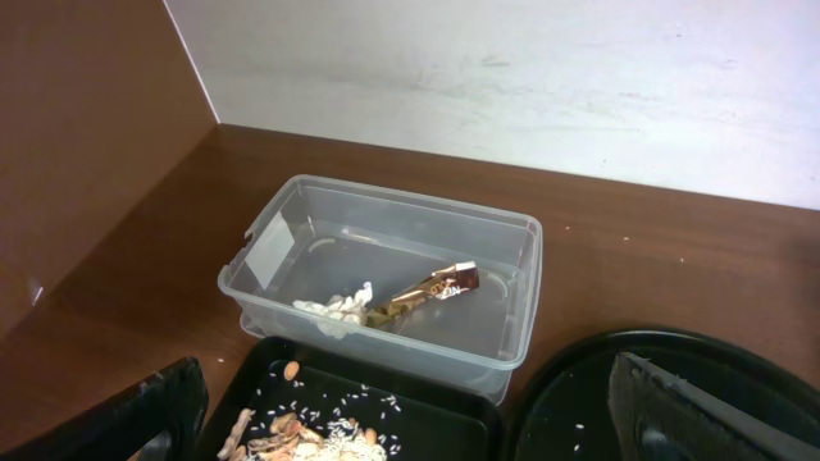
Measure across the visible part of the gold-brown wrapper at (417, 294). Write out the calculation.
Actual span ≈ 14.1 cm
Endpoints: (368, 314), (477, 271)
Apparent span = sqrt((477 - 368)^2 + (314 - 271)^2) = 117 px
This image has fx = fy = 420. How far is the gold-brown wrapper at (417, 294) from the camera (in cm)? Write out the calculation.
Distance = focal length * actual span / apparent span = 420 * 14.1 / 117 = 50.6 cm
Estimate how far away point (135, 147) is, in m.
0.646
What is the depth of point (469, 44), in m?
0.565
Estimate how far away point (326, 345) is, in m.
0.452
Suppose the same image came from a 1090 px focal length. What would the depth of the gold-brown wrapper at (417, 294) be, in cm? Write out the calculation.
Distance = focal length * actual span / apparent span = 1090 * 14.1 / 117 = 131.4 cm
